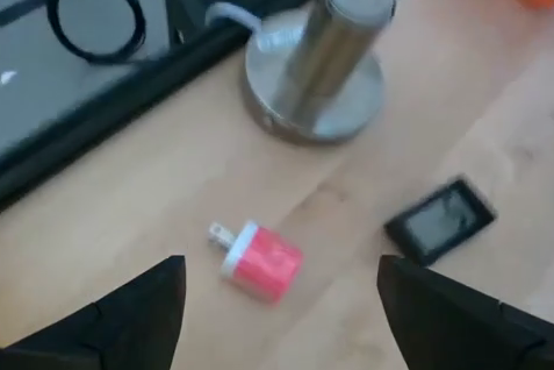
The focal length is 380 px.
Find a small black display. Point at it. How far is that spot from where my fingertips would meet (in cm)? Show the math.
Where the fingertips would meet: at (280, 267), depth ≈ 11.0 cm
Small black display: at (453, 214), depth ≈ 22.7 cm
Ahead = object depth − fingertip depth = 22.7 − 11.0 = 11.7 cm
Right of the fingertips ≈ 11.6 cm
Down from the fingertips ≈ -1.1 cm
Straight-line distance = √(ahead² + right² + down²) = √(11.7² + 11.6² + (-1.1)²) = 16.5 cm
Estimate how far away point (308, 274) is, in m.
0.216
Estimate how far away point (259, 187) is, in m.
0.233
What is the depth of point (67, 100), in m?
0.332
